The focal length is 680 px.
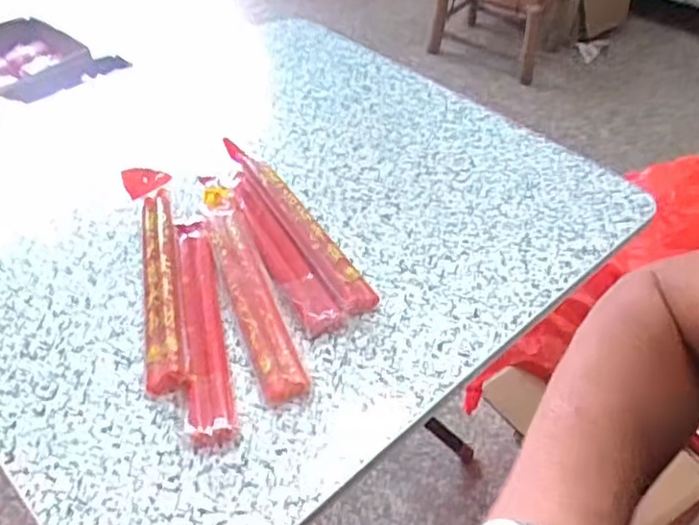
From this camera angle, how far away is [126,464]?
21.50 inches

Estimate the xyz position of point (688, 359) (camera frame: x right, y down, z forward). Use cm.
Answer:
(16.7, 4.8, 32.6)

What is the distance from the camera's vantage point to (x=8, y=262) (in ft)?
2.318

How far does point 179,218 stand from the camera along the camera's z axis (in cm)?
73.6

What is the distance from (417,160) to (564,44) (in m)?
1.240

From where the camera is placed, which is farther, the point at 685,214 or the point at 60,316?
the point at 685,214

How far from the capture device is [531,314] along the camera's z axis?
0.654m

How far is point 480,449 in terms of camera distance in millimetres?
1240

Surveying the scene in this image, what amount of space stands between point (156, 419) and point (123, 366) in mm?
69

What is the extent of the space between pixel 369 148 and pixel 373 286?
23.7 centimetres

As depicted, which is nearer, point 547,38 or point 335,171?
point 335,171

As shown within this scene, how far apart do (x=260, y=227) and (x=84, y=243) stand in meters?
0.182

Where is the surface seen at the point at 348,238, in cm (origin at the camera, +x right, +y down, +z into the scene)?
(-0.1, -2.5, 72.4)

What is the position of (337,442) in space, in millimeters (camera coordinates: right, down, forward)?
(-10, 147, 555)

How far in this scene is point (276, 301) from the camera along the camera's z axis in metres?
0.646

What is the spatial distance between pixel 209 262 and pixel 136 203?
0.133 m

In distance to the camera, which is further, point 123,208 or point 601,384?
point 123,208

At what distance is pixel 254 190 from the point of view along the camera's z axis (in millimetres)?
752

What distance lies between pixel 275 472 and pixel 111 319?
0.752ft

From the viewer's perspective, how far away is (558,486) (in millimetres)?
285

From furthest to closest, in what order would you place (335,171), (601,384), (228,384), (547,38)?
1. (547,38)
2. (335,171)
3. (228,384)
4. (601,384)

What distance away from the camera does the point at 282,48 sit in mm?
1036

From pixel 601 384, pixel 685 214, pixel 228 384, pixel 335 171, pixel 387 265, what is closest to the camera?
pixel 601 384
